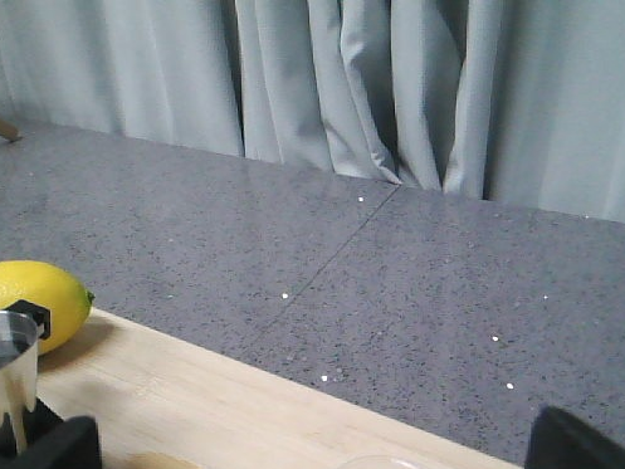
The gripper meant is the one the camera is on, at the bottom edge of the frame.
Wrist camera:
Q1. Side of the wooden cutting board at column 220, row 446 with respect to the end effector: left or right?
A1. The lateral correction needed for the wooden cutting board is to the left.

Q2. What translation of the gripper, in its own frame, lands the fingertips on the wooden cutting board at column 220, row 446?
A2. The TCP reaches the wooden cutting board at column 220, row 446 after a tool-frame translation of 54 mm to the left, 133 mm down and 193 mm forward.

